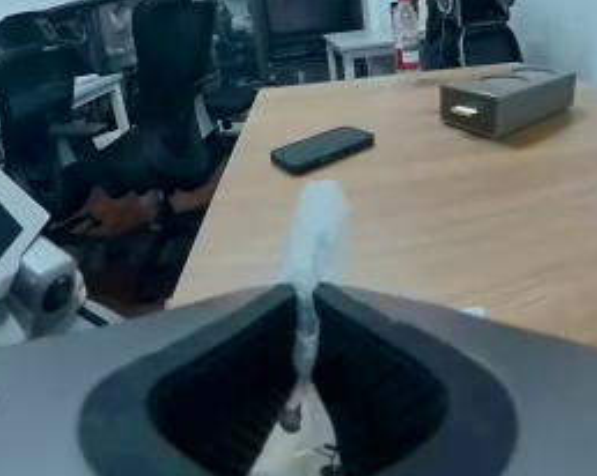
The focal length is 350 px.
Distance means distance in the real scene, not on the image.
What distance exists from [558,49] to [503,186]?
1801 millimetres

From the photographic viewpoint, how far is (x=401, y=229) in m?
0.34

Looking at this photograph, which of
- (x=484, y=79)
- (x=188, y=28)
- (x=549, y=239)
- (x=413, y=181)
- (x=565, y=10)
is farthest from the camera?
(x=565, y=10)

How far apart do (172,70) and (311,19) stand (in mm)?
2122

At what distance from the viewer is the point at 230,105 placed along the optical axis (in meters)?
2.12

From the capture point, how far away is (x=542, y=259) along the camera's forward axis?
0.27 meters

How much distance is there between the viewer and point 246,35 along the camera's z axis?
264.1cm

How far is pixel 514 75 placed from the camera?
0.51m

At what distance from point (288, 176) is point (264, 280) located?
191 mm

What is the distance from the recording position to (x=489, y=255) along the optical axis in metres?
0.29

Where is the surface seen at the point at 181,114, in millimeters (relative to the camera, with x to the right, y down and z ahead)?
(-413, -411, 1129)

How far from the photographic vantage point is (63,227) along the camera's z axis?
1516 mm

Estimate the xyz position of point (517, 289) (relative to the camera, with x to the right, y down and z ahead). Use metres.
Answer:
(0.164, 0.048, 0.252)

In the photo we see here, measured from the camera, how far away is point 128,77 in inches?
81.13

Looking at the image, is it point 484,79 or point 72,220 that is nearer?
point 484,79

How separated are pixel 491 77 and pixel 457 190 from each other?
0.985 ft

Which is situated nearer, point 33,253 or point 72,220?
point 33,253

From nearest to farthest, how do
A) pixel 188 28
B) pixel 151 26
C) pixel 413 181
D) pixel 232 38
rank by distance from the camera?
pixel 413 181
pixel 151 26
pixel 188 28
pixel 232 38

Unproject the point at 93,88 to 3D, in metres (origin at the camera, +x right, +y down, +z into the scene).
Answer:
(-1.067, -0.697, 1.530)

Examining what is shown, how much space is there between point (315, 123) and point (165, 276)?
110.5 centimetres

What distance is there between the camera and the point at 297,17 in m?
2.57

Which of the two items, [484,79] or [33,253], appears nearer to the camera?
[33,253]

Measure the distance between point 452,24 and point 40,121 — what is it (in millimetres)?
1738
